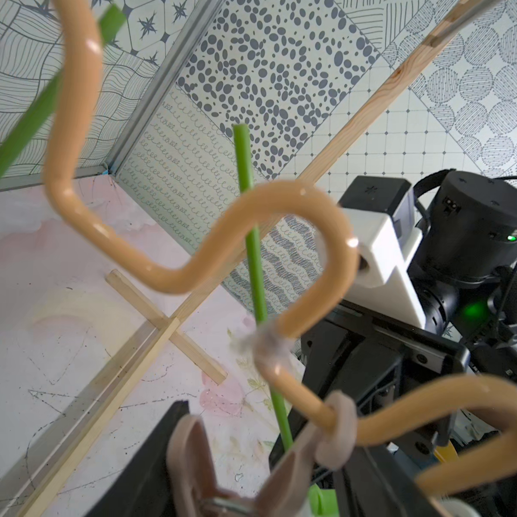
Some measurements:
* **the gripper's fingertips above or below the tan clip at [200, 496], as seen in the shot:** above
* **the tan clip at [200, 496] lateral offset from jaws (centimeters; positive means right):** -1.6
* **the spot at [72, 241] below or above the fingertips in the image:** above
